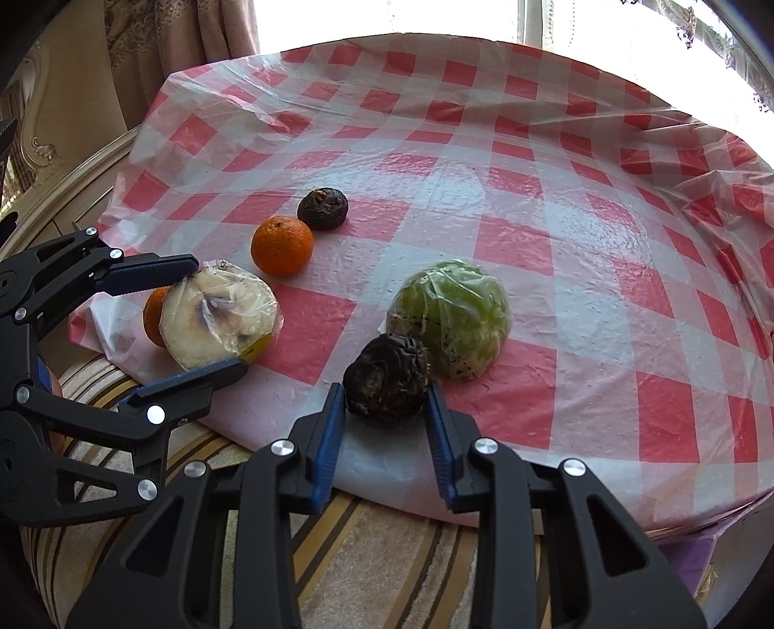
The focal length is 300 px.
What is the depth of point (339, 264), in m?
0.19
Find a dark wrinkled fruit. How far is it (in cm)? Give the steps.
Position in the image: (387, 380)
Edge pixels: (373, 421), (401, 335)
Size in the image = √((401 - 373)² + (421 - 335)²) = 90 px
Physical size ≈ 3.5 cm
Depth = focal length · physical size / size in the image = 300 · 3.5 / 90 = 11.7 cm
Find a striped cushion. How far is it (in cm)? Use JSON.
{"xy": [387, 556], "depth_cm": 8.3}
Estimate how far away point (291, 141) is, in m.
0.37
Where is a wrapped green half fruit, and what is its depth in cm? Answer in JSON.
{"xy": [449, 324], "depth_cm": 12.2}
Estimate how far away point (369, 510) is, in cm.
10.1
